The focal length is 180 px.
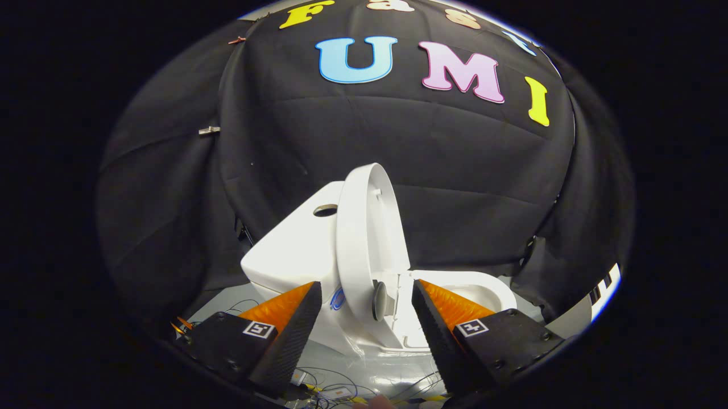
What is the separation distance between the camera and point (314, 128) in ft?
2.299

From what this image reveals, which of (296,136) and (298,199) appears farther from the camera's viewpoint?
(298,199)

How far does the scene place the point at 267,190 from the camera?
35.02 inches

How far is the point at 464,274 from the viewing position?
554 millimetres

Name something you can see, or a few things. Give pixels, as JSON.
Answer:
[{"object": "round flush button", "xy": [326, 211]}, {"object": "white toilet", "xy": [296, 256]}]

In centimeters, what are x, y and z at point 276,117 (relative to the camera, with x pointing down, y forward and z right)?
(-48.4, 67.9, -43.8)

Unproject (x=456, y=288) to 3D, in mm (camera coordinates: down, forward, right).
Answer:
(332, 535, 309)

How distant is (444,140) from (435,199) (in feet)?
1.018

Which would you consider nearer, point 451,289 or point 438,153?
point 451,289

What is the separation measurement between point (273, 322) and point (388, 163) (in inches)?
29.52

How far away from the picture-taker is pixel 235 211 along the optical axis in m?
0.865

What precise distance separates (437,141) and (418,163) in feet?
0.447

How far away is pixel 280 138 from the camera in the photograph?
0.740 metres

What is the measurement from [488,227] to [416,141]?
0.653 meters

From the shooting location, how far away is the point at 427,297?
11.4 cm

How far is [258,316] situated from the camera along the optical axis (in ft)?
0.260

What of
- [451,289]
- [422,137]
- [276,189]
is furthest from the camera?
[276,189]

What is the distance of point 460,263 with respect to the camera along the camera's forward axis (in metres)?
0.999
